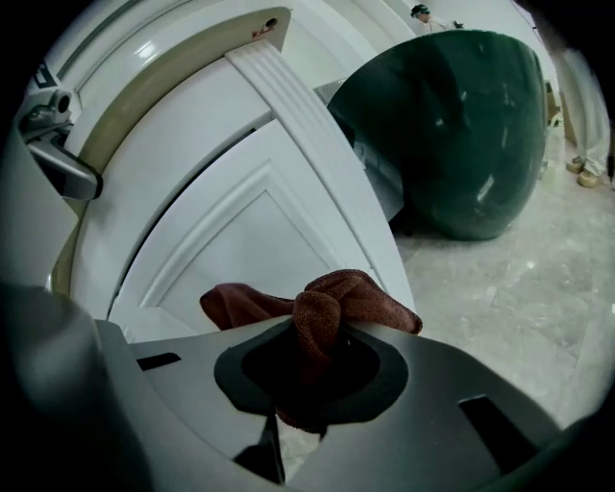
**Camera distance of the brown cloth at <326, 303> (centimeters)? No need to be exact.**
9 cm

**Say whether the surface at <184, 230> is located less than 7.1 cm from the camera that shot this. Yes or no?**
no

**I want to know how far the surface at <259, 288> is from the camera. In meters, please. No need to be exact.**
0.16 m

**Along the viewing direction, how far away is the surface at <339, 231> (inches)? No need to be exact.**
7 in

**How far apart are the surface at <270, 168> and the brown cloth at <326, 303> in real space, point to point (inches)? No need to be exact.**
5 in

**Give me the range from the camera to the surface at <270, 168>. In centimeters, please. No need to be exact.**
12 cm

